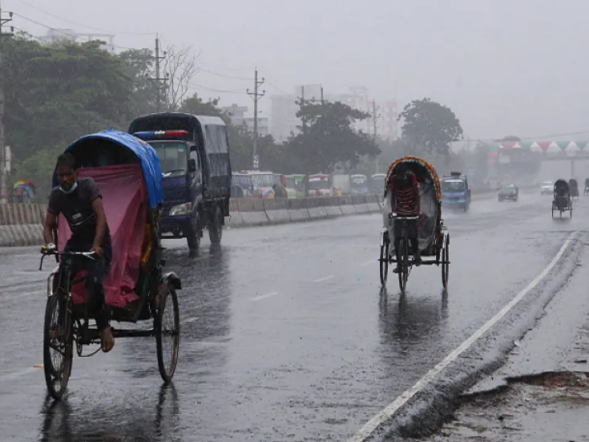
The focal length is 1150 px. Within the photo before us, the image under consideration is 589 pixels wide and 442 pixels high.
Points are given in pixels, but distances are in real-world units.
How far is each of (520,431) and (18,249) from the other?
21.8 m

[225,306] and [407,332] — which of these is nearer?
[407,332]

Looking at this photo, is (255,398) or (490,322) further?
(490,322)

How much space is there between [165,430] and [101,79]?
232 feet

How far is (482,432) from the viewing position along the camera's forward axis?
802cm

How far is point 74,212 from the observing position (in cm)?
894

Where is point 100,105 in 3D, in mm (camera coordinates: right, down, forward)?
(-12941, -7701, 76841)

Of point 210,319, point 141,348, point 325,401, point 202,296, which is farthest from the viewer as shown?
point 202,296

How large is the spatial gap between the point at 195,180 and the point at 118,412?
1946 centimetres

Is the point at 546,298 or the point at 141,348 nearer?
the point at 141,348

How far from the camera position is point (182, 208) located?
1047 inches

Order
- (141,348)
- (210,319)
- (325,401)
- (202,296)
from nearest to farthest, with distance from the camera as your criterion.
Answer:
(325,401)
(141,348)
(210,319)
(202,296)

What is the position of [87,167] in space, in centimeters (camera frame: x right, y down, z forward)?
(-182, -47, 1012)

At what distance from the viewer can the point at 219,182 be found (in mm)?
31921

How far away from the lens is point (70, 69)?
249 ft

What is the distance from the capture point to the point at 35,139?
245ft

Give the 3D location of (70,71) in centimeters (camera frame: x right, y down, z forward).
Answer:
(-1486, -988, 7624)

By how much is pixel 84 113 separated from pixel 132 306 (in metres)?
66.4

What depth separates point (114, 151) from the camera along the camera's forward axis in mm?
10160

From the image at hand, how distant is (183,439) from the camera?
7.41m

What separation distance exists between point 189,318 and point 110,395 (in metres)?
5.18

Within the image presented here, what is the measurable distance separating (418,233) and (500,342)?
6136mm

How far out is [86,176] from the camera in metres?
10.0
